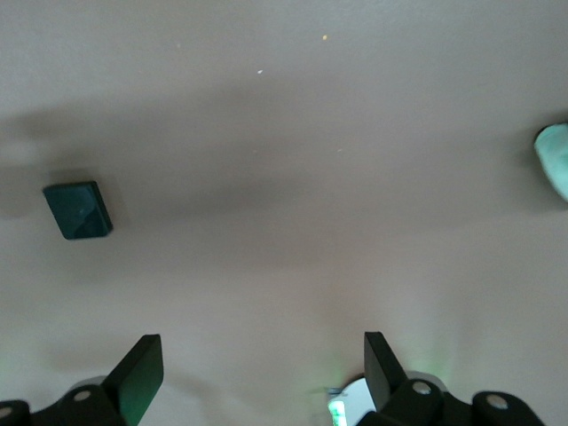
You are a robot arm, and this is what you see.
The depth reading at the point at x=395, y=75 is 397 millimetres.
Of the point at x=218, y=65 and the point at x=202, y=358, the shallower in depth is the point at x=218, y=65.
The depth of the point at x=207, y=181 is 469 millimetres.
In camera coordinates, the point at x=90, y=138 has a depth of 447 millimetres.
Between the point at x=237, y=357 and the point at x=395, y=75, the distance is 526 millimetres.
